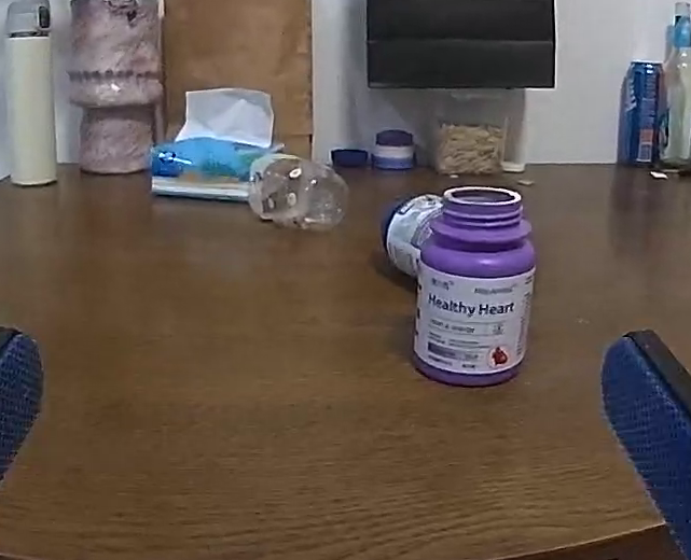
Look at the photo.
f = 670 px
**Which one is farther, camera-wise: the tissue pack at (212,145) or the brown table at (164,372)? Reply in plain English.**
The tissue pack, it's more distant.

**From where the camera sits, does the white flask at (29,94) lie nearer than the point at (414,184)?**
yes

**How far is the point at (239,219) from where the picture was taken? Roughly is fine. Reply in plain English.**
Around 26 in.

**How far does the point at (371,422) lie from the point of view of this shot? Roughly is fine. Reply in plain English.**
Roughly 13 in.

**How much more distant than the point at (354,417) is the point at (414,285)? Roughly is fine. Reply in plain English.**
Roughly 7 in farther from the camera.

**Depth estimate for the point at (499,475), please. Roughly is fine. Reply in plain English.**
Around 11 in.

